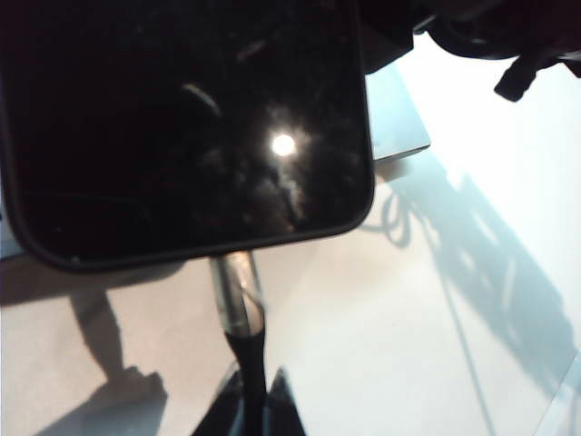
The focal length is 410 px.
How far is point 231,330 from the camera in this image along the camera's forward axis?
0.087 meters

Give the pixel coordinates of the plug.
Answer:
(234, 292)

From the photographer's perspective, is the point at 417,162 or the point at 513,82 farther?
the point at 417,162

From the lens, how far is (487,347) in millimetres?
267

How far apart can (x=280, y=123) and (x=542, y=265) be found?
0.350 m

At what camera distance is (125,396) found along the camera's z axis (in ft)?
0.437

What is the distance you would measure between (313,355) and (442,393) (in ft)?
0.297

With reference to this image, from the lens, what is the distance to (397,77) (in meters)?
0.272

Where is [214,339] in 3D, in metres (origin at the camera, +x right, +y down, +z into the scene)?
(-0.032, 0.046, 0.158)

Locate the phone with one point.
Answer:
(164, 127)

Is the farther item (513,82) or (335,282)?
(335,282)

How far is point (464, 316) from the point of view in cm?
26.3

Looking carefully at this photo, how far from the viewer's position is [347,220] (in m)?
0.104

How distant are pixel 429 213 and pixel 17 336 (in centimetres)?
23.8

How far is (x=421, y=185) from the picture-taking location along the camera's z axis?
0.942ft

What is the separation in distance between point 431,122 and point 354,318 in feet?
0.635

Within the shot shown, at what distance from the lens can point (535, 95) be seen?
519 millimetres

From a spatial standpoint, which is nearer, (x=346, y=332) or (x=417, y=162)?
(x=346, y=332)

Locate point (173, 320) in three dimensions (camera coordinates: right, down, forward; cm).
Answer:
(-4.5, 3.7, 15.1)
